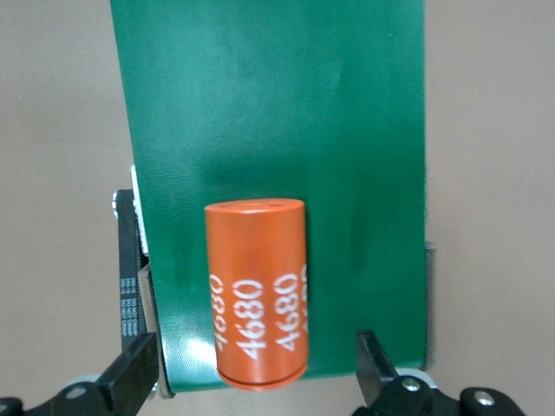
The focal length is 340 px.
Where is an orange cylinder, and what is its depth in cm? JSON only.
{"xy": [255, 236], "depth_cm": 14.2}
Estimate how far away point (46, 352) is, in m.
0.253
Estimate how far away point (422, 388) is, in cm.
10.1
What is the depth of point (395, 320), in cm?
18.7
